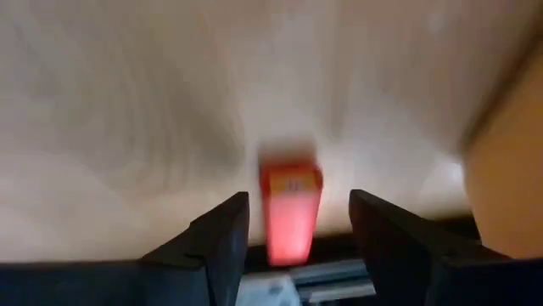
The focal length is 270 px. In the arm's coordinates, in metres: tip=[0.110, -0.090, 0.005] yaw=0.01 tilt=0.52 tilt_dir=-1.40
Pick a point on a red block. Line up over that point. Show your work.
Red block: at (289, 212)
Going straight down, the gripper lands at: (299, 200)
Error right in the picture ≈ -0.004 m
Error up in the picture ≈ -0.005 m
Picture right, in the arm's axes = (cos(yaw), sin(yaw)) = (cos(0.01), sin(0.01)) = (1.000, 0.010)
Picture up, in the arm's axes = (-sin(yaw), cos(yaw)) = (-0.010, 1.000)
Move = error right · picture right + error up · picture up = -0.004 · (1.000, 0.010) + (-0.005) · (-0.010, 1.000) = (-0.004, -0.005) m
New position = tip + move = (0.110, -0.090) + (-0.004, -0.005) = (0.106, -0.095) m
Length of the move = √((-0.004)² + (-0.005)²) = 0.006 m
Lined up before moving (within 0.02 m)? 0.006 < 0.02, so yes
